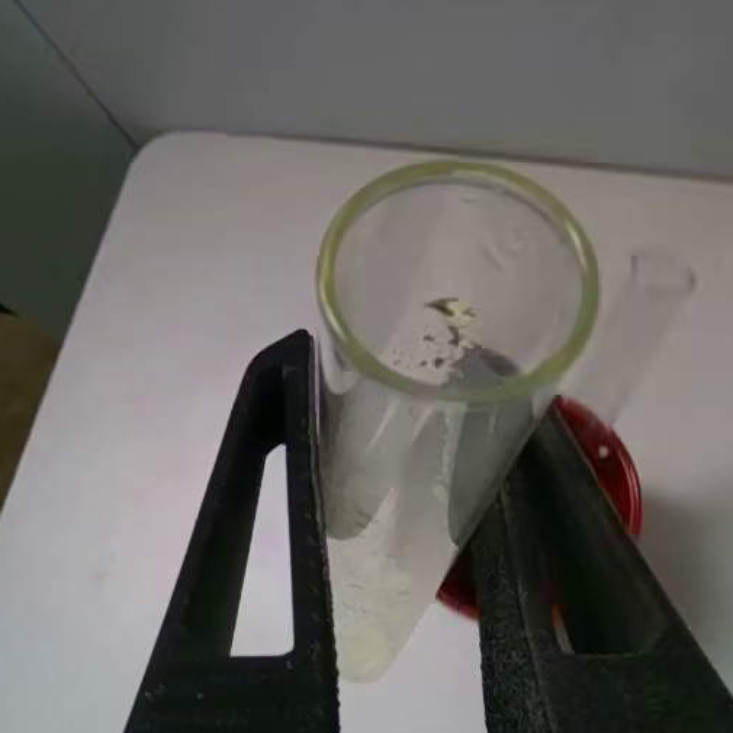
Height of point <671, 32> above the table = 10.3 cm
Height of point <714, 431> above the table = 0.0 cm
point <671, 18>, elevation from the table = 11.0 cm
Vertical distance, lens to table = 40.8 cm
